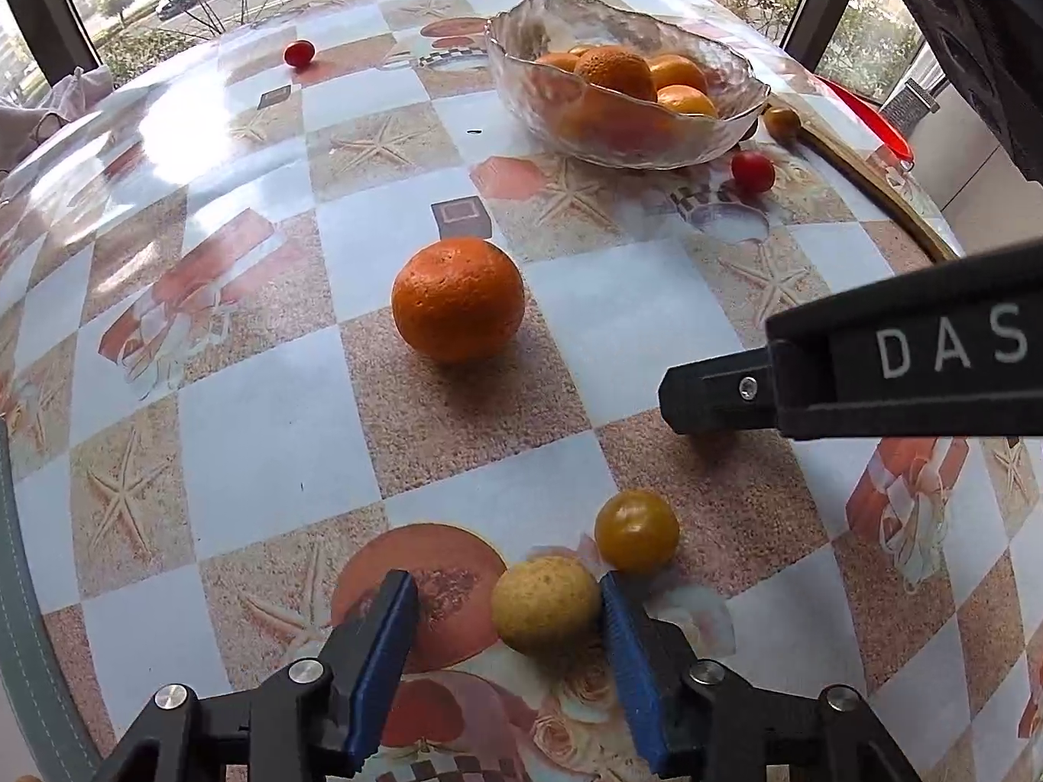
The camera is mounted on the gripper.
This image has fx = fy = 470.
Query: Which is the narrower of the two in the real world, the pale yellow fruit at pixel (546, 605) or the loose orange at pixel (458, 299)?
Result: The pale yellow fruit
Query: Keeping the loose orange at pixel (458, 299) where it is, which way must the yellow tomato at pixel (636, 521) be moved to reach it, right or left?
Result: Left
Query: In image coordinates, must the red tomato at pixel (753, 172) move up or down to reach the loose orange at pixel (458, 299)?
Result: Down
Query: Seen from the wrist camera, is moving the red tomato at pixel (753, 172) toward the pale yellow fruit at pixel (546, 605) a move to the right or to the left?
Result: Left
Query: If the pale yellow fruit at pixel (546, 605) were pushed to the red tomato at pixel (753, 172), would it move closer to the viewer or farther from the viewer?
Result: Farther
Query: On screen, must the pale yellow fruit at pixel (546, 605) move down or up to reach the red tomato at pixel (753, 172)?
Result: Up
Query: Direction in the image for moving the yellow tomato at pixel (636, 521) to the red tomato at pixel (753, 172)? Answer up or down.
Result: Up
